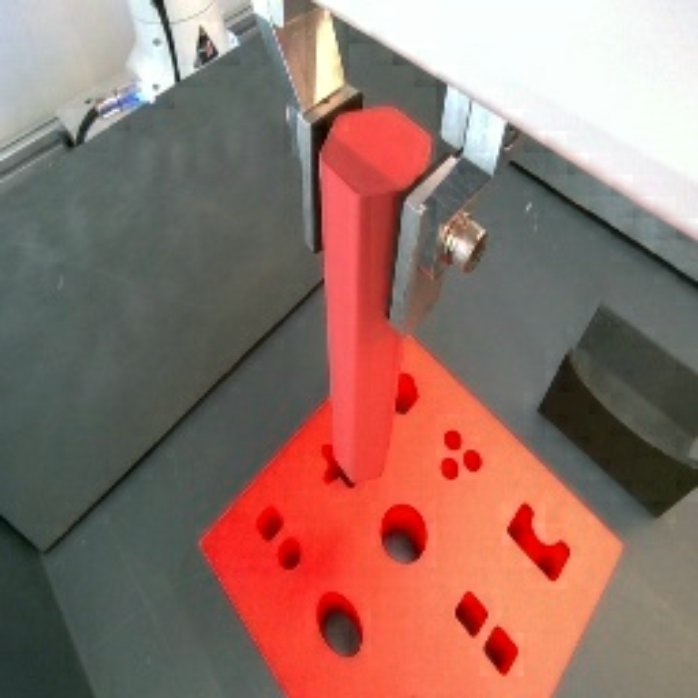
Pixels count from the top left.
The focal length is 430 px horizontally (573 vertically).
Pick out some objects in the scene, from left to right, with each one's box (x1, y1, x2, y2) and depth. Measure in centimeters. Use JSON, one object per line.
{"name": "red board with holes", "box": [202, 341, 622, 698], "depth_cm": 31.4}
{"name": "black curved block", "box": [540, 308, 698, 515], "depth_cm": 42.0}

